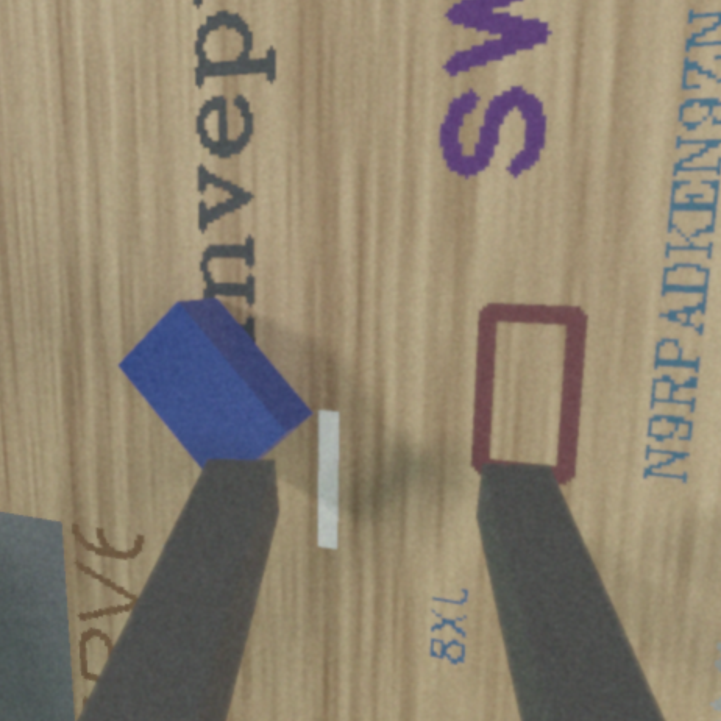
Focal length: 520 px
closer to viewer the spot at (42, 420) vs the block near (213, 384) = the block near (213, 384)
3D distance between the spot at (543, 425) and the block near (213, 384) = 6.7cm
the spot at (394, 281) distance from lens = 10.6cm
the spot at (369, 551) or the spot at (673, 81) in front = the spot at (673, 81)
